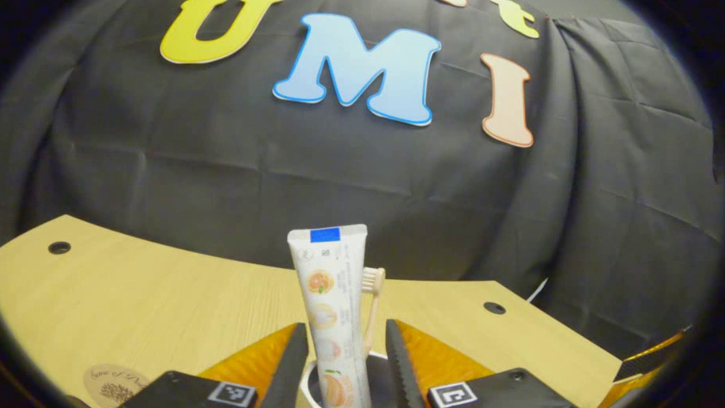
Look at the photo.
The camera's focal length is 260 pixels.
What distance is there between point (391, 59) and the toothpaste tube at (330, 315)? Tell me briefly.
Close to 73.3 cm.

How far is the toothpaste tube at (330, 315) from where the picture was taken? Answer in a sentence.
It's about 11.3 cm away.

From where this photo was taken, how far away is point (554, 203)? Tell me briefly.
Somewhere near 81.1 cm.

Say which is more distant from the camera: point (459, 270) or point (265, 55). Answer in a sentence.
Point (459, 270) is the farther one.

From where this photo was taken, how far away is point (480, 47)? Answer in a sentence.
I'd say 65.4 cm.

